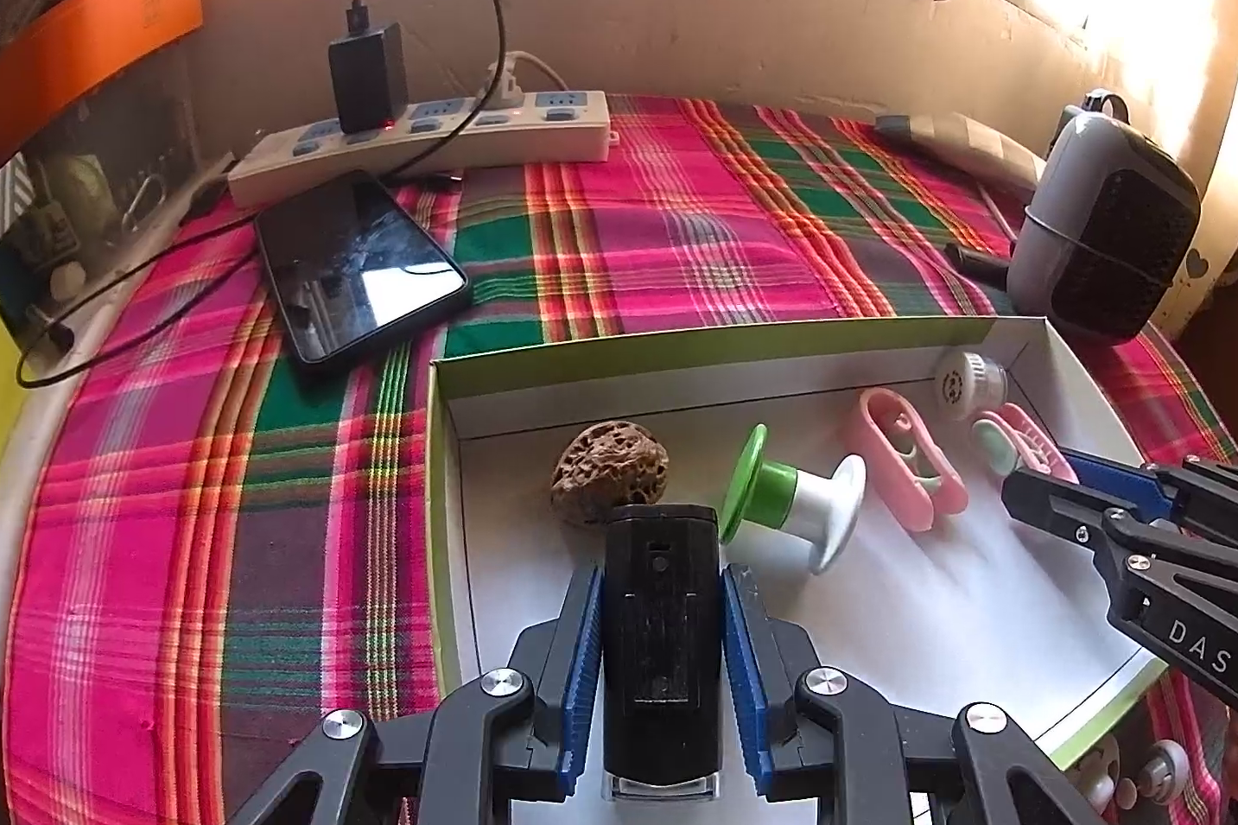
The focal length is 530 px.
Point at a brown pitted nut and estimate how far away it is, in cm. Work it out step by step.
Position in the image: (610, 476)
Opposite edges: (551, 493), (665, 448)
Size in the image = sqrt((665 - 551)**2 + (493 - 448)**2) = 123 px
True size ~ 3.2 cm
Distance from the camera = focal length * true size / size in the image = 530 * 3.2 / 123 = 13.8 cm
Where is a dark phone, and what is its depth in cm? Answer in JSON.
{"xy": [359, 273], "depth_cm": 19.1}
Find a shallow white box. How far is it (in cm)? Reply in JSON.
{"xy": [921, 636], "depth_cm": 13.6}
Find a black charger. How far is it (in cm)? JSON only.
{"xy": [365, 74], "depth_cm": 22.0}
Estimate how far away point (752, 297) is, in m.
0.22
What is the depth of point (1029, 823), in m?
0.04
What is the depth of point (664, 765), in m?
0.09
